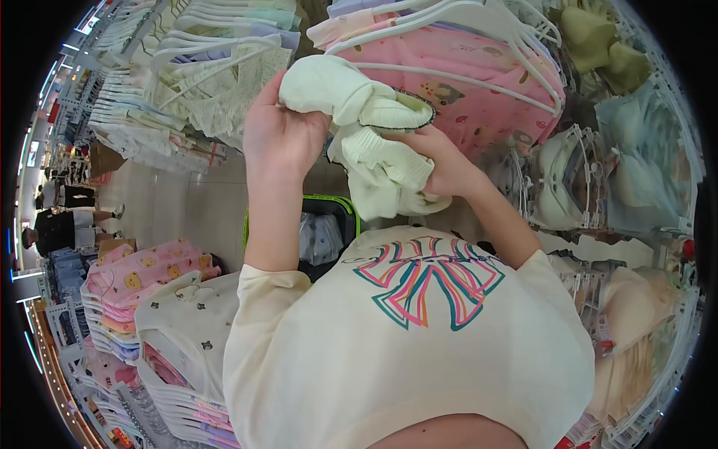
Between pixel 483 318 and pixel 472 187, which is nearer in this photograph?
pixel 483 318

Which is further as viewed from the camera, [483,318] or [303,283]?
[303,283]

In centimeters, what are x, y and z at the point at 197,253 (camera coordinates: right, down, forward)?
(-79.9, 9.8, 90.6)

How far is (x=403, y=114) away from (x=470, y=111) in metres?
0.302

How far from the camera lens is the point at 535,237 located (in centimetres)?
28.0

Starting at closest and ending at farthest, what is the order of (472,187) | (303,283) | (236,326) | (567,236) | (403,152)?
(403,152) → (236,326) → (472,187) → (303,283) → (567,236)

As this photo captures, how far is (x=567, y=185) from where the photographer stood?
502mm

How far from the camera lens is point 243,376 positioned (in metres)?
0.152

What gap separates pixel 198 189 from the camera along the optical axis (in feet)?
4.892

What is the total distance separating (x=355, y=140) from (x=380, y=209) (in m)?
0.119

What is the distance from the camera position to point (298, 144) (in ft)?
0.565

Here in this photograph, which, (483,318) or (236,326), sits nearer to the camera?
(483,318)

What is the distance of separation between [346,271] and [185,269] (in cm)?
93.2

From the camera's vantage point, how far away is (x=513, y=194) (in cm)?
81.8

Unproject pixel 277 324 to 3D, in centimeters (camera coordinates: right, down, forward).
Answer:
(-8.4, 9.1, 20.6)

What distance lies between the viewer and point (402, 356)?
6.34 inches

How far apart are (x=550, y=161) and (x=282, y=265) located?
733mm

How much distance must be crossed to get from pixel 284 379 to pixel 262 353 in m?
0.035

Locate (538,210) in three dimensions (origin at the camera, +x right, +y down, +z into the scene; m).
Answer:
(0.556, -0.070, 0.561)

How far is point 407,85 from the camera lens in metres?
0.322

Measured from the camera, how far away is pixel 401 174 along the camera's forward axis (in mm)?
194

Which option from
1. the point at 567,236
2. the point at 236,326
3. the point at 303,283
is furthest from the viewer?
the point at 567,236

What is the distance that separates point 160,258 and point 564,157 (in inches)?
60.00
